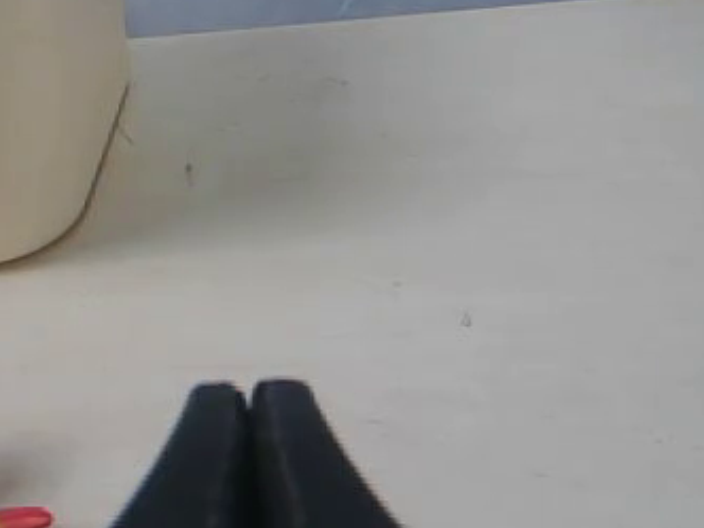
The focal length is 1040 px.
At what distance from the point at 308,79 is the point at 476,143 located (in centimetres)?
12.4

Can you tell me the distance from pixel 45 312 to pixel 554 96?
0.965 feet

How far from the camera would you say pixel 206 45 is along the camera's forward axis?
0.660 m

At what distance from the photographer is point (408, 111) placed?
569mm

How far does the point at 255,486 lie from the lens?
3.74 inches

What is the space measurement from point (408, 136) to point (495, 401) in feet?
0.647

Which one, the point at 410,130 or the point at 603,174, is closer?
the point at 603,174

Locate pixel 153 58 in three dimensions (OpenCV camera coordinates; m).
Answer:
(-0.126, -0.131, 0.650)

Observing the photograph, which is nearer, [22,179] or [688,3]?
[22,179]

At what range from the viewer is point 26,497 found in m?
0.362

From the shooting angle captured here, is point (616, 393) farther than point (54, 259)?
No

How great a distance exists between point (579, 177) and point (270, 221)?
148 mm

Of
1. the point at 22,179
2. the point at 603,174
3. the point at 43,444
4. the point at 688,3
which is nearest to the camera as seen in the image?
the point at 43,444

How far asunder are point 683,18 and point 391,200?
0.846ft

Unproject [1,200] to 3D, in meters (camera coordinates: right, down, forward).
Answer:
(-0.154, -0.028, 0.447)

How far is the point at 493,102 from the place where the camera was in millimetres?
572

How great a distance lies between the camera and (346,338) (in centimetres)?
42.1

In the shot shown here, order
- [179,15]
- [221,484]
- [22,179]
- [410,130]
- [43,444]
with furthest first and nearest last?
[179,15], [410,130], [22,179], [43,444], [221,484]

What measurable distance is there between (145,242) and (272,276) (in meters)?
0.070

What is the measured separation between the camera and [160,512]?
0.088 m

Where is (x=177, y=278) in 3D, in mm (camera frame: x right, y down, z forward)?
(-77, 7, 459)

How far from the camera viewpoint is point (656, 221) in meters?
0.474

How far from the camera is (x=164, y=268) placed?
465 mm
